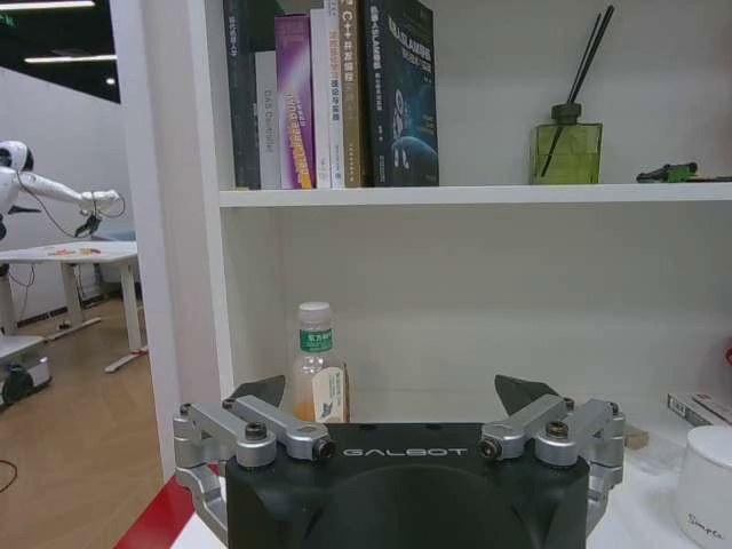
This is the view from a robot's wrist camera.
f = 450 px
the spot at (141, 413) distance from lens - 233.3cm
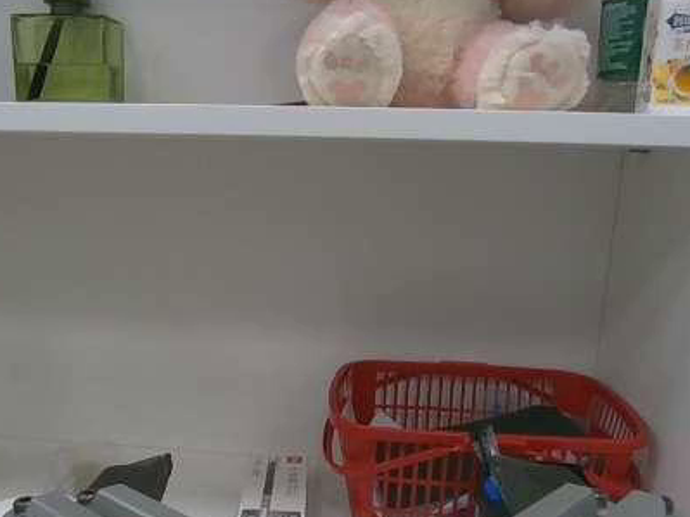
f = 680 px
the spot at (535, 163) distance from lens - 65.1cm
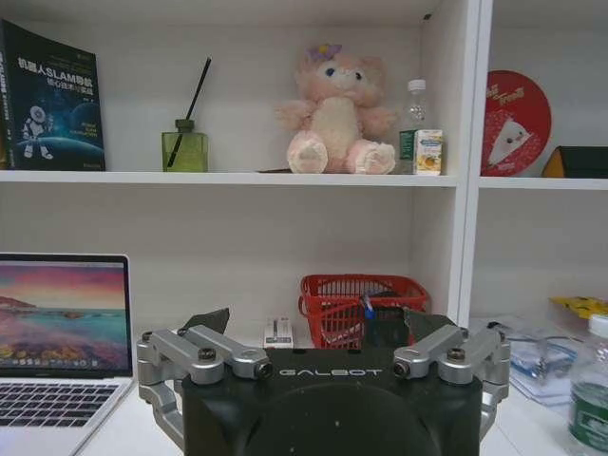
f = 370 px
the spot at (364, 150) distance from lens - 65.5cm
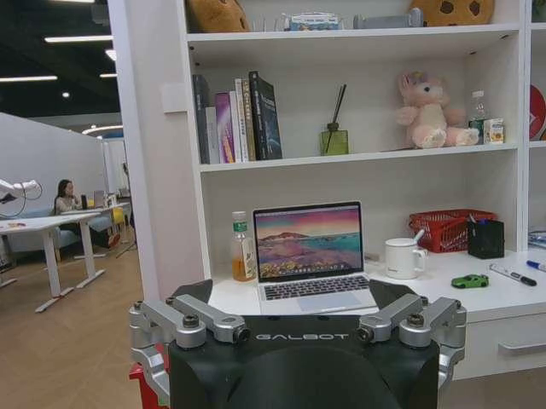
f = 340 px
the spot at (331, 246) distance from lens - 92.5cm
